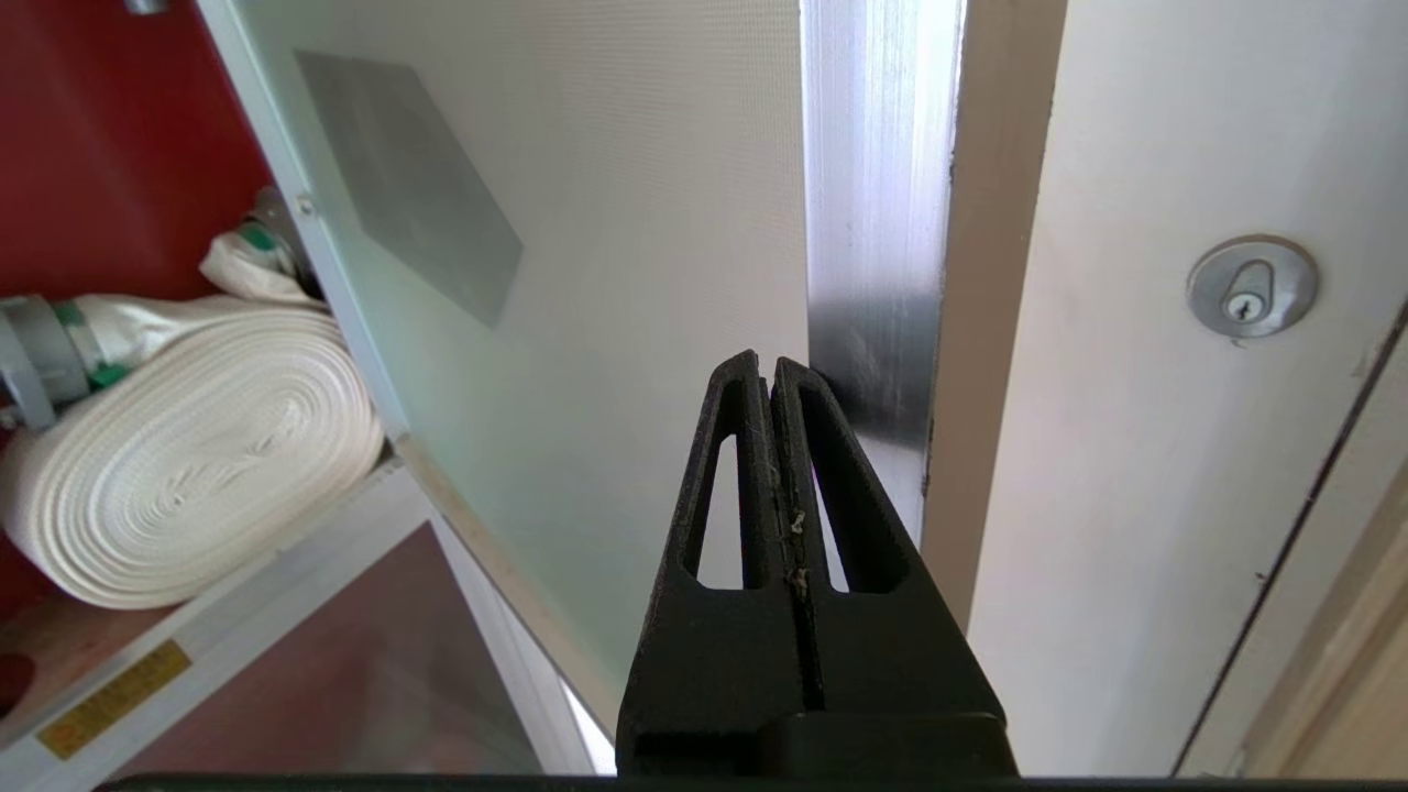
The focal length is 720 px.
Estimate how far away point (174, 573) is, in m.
0.575
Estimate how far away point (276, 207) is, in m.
0.621
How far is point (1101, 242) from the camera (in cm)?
32.4
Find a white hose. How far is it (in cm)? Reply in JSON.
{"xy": [193, 463], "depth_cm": 58.0}
